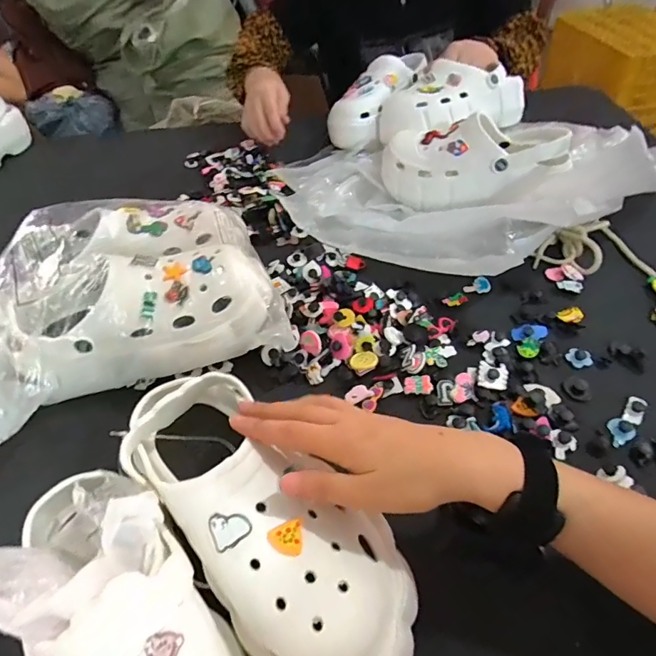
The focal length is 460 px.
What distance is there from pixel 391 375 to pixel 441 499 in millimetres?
197

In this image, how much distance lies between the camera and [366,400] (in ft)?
1.50

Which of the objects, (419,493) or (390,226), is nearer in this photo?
(419,493)

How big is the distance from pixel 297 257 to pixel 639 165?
420mm

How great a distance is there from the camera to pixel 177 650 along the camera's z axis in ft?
0.86

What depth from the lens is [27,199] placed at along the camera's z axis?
31.40 inches

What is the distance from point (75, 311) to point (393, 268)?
0.36m

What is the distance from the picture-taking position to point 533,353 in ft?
1.54

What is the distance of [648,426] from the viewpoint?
41.5 centimetres

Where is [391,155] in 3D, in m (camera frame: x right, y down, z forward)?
(0.089, -0.243, 0.652)

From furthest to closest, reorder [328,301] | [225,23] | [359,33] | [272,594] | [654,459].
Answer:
[225,23] → [359,33] → [328,301] → [654,459] → [272,594]

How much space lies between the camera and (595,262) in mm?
552

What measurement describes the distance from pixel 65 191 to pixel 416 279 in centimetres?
63.6

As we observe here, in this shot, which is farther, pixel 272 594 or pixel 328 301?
pixel 328 301

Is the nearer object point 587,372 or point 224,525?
point 224,525

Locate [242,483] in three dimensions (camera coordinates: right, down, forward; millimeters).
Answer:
(-58, 106, 313)

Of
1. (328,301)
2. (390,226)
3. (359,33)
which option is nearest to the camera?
(328,301)

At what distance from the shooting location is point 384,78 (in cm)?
75.1

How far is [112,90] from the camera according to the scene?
2301 millimetres

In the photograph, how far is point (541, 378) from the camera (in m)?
0.46

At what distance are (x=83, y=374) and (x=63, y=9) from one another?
2.46 metres

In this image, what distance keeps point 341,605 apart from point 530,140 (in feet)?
2.01

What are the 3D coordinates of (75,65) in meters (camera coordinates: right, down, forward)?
(-1.247, -1.299, 2.288)
